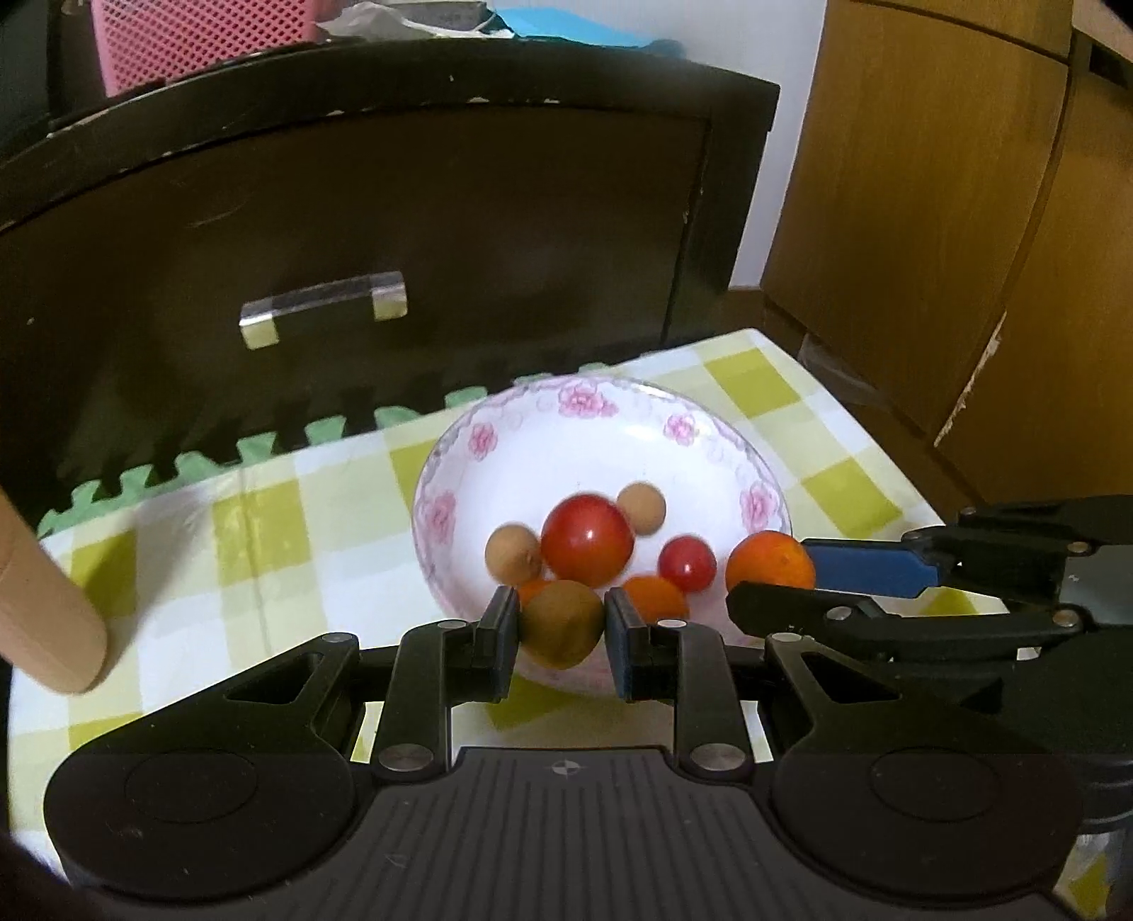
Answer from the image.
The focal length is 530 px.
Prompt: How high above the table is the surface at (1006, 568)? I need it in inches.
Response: 5.2

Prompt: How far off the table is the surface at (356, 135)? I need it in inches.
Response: 6.6

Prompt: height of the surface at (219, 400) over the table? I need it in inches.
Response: 1.3

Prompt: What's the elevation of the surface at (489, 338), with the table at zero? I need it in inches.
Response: 1.2

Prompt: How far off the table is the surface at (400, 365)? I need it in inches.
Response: 0.9

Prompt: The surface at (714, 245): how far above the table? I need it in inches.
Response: 3.3

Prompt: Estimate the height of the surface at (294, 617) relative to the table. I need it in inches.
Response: 0.0

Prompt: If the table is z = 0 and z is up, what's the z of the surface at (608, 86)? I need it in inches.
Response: 7.4

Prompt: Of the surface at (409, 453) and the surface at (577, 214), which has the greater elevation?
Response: surface at (577, 214)

